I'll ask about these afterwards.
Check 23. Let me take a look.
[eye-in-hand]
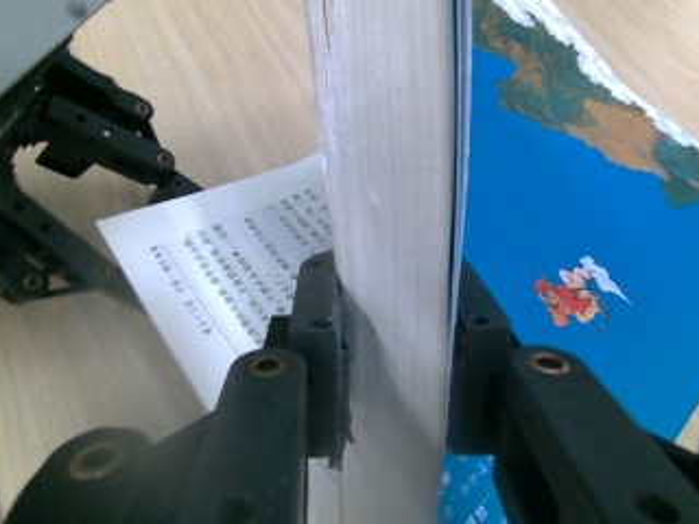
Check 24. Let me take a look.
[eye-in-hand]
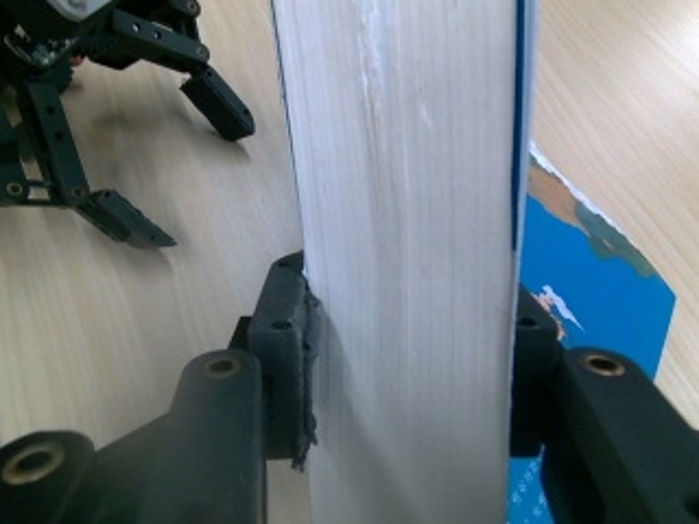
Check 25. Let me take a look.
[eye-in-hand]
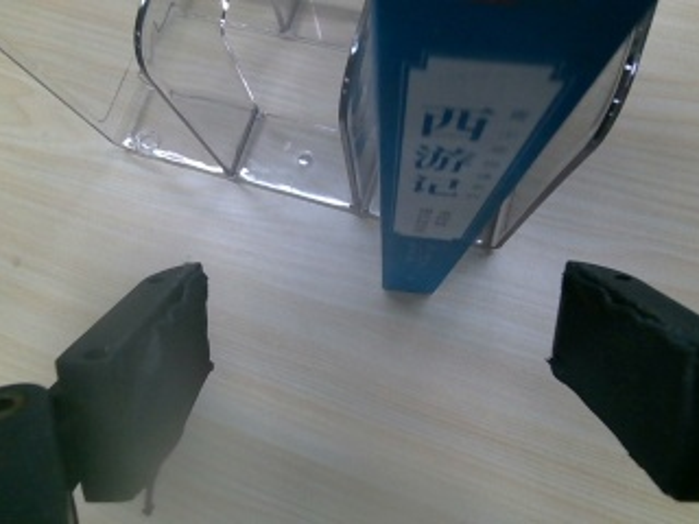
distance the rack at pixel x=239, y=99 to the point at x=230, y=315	13.4 cm
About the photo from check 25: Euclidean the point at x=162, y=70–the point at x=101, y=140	5.9 cm
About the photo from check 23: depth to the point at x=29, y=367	20.3 cm
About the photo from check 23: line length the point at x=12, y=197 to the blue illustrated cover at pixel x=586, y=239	23.3 cm
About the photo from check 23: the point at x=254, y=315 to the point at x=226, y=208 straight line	5.0 cm
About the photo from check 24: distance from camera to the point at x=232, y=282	23.9 cm
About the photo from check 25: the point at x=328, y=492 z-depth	24.3 cm
